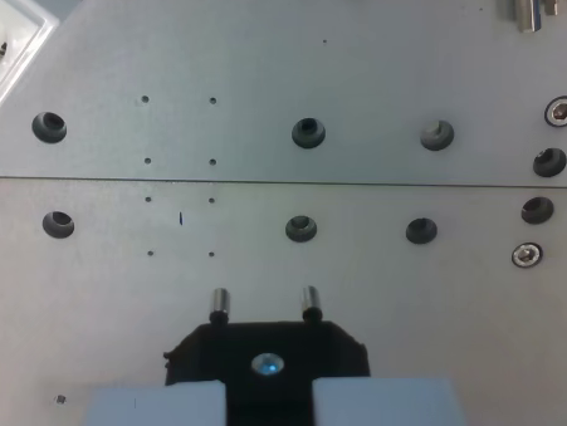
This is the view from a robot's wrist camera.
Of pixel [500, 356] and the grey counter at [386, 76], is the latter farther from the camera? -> No.
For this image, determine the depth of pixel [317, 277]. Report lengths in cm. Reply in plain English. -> The z-distance from the camera to pixel [317, 277] is 45.9 cm.
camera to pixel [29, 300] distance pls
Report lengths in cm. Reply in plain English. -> The estimated depth of pixel [29, 300] from the camera is 45.4 cm.
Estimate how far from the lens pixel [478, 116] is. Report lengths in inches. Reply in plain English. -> The depth of pixel [478, 116] is 16.4 in.
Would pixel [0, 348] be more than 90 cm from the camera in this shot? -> No.
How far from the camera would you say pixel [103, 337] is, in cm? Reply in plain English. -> The z-distance from the camera to pixel [103, 337] is 47.0 cm.
